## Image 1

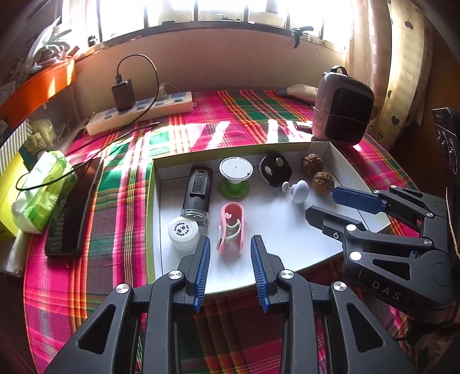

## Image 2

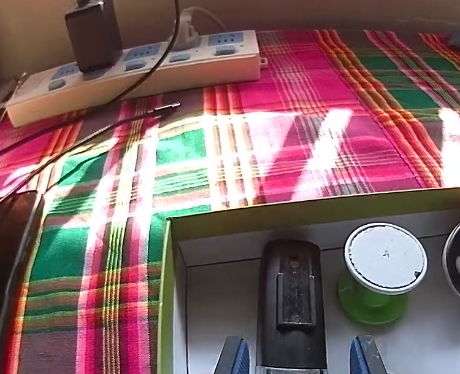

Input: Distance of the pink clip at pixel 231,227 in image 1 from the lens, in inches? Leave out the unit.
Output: 6.0
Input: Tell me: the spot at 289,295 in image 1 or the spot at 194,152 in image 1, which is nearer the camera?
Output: spot at 289,295 in image 1
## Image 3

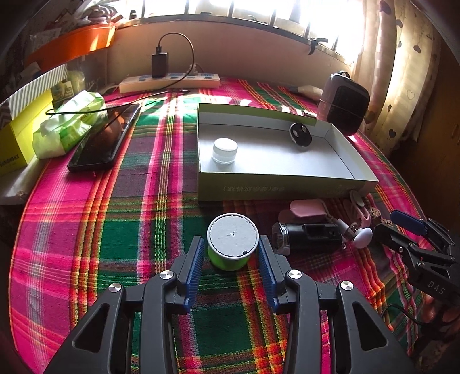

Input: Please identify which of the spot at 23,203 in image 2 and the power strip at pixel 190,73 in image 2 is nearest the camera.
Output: spot at 23,203 in image 2
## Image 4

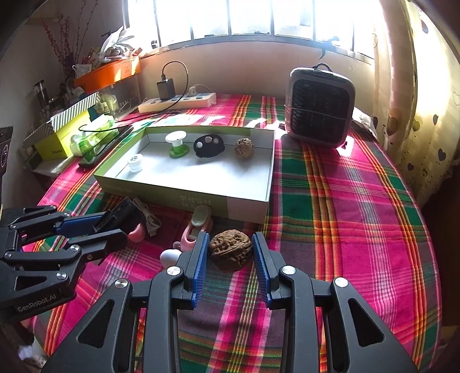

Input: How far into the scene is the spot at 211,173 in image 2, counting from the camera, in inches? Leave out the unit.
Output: 9.3
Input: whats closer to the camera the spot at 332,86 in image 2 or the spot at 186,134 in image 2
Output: spot at 186,134 in image 2
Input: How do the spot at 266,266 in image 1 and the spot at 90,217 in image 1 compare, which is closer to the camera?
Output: spot at 266,266 in image 1
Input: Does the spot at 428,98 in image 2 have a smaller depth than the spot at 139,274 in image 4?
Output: no
